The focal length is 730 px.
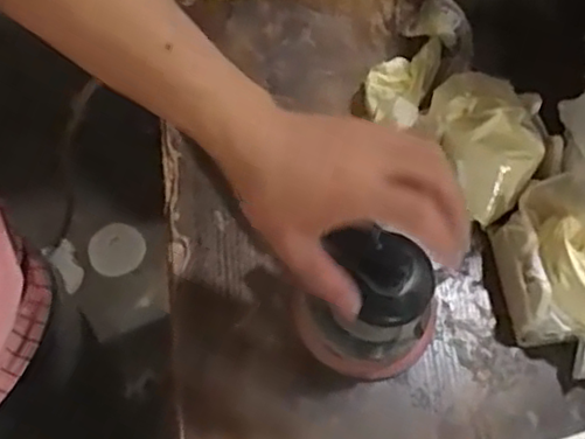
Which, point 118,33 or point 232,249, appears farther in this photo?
point 232,249

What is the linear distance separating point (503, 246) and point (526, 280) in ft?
0.122

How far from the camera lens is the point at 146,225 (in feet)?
5.347

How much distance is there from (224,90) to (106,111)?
1.219 metres

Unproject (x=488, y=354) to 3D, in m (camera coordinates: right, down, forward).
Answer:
(0.161, 0.111, 0.605)

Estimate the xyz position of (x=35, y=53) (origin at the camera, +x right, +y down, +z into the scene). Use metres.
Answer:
(-0.542, -0.351, 1.544)

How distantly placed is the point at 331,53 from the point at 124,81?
0.295 meters

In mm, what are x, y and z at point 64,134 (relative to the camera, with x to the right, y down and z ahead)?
(-498, -185, 1599)

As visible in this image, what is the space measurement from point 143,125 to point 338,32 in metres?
0.977

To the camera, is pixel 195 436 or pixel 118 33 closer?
pixel 118 33

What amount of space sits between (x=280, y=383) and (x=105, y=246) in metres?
1.030

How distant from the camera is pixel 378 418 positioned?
57.0cm

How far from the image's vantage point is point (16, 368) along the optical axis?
616 mm

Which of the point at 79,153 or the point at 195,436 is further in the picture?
the point at 79,153

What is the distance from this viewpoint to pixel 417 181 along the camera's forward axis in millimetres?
427

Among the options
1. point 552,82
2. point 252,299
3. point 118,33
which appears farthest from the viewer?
point 552,82

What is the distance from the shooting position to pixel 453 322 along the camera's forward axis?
612mm

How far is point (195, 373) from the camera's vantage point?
1.860 ft

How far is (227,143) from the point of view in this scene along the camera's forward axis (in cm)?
44.8

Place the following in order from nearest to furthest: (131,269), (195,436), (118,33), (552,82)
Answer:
(118,33) < (195,436) < (552,82) < (131,269)

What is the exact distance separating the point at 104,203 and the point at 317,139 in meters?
1.245

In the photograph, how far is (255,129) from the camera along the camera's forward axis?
0.451m

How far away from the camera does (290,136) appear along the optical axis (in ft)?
1.492
